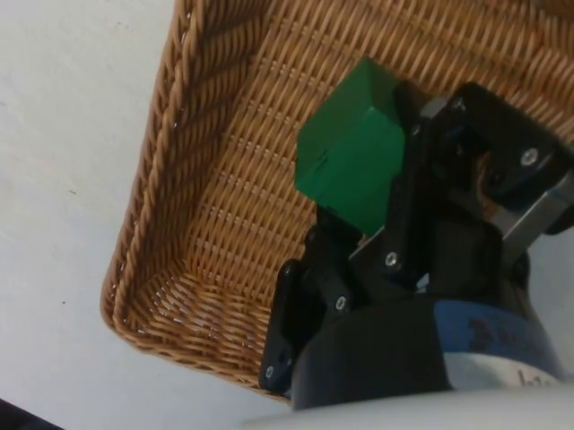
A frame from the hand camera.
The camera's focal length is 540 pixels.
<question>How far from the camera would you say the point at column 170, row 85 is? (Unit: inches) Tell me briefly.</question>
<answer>That's 9.7 inches.</answer>
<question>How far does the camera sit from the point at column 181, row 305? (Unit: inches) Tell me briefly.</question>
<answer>That's 14.6 inches.</answer>
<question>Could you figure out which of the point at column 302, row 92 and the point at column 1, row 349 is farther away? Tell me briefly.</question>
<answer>The point at column 1, row 349, by depth.</answer>
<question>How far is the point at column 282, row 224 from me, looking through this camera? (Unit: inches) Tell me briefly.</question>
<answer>Looks like 13.5 inches.</answer>
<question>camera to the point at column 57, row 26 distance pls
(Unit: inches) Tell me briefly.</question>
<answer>About 12.4 inches.</answer>
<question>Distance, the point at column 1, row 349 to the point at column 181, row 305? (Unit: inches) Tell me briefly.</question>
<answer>Estimated: 9.2 inches.</answer>
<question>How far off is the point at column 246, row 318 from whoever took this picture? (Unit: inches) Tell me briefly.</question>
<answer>Depth: 14.8 inches.</answer>
